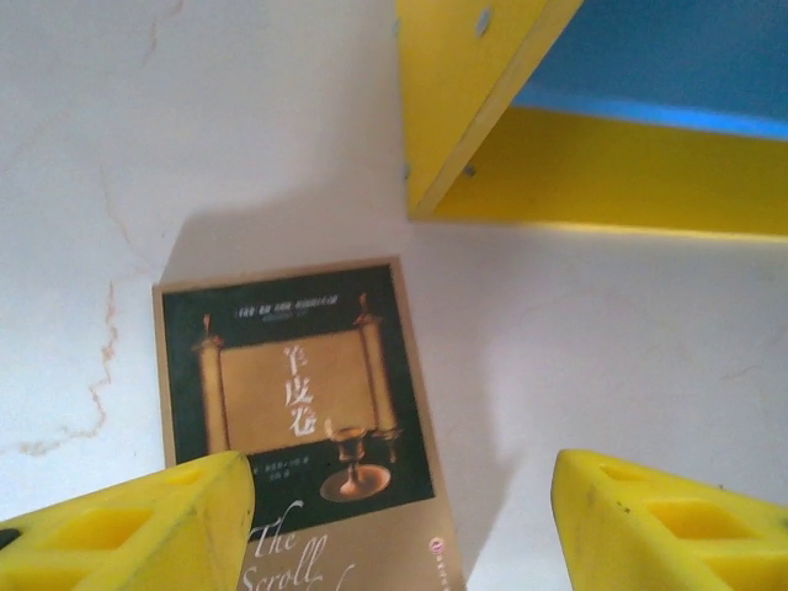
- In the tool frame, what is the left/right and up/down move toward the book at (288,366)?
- left 6.3 cm / down 8.4 cm
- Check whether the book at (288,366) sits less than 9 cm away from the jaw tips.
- no
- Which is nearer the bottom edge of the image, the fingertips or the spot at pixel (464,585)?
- the spot at pixel (464,585)
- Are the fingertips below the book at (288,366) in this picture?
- yes
